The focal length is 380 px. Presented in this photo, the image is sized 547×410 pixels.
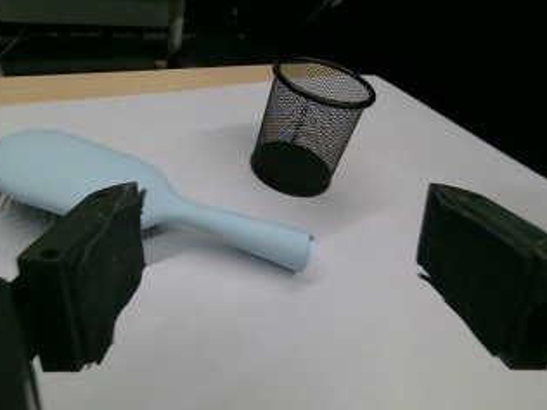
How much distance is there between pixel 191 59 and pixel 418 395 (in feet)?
3.397

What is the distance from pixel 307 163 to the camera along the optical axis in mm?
330

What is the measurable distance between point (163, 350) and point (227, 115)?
0.290 meters

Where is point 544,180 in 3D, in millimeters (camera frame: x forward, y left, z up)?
(531, -374, 33)

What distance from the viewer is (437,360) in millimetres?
259

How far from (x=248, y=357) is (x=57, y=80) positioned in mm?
400

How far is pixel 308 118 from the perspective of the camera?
0.988 ft

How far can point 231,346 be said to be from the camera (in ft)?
0.734

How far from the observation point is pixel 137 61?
6.326 feet

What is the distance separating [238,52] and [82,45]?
47.00 inches

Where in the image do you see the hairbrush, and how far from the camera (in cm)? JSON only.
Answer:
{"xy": [80, 165], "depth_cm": 24.3}

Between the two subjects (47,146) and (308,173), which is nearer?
(47,146)

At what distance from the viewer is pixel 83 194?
0.231m

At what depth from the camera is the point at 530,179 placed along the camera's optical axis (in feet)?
1.713

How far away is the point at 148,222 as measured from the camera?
0.241m

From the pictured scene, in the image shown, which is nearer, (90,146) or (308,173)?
(90,146)

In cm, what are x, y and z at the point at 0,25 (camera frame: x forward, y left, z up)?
(154.9, 116.6, 77.1)

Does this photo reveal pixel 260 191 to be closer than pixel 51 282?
No
